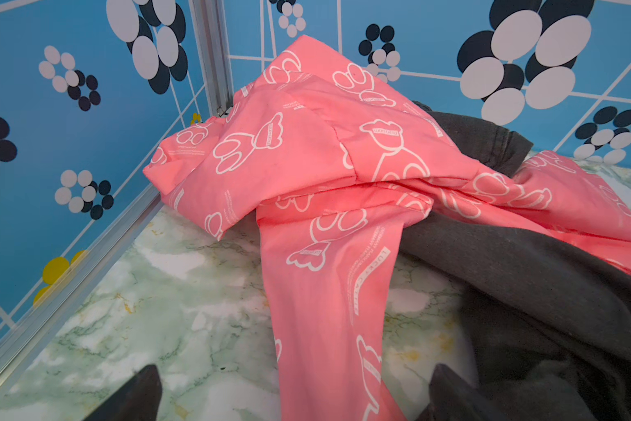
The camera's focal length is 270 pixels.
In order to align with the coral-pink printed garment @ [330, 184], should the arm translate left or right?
Right
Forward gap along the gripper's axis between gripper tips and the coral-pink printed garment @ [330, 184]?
136 mm
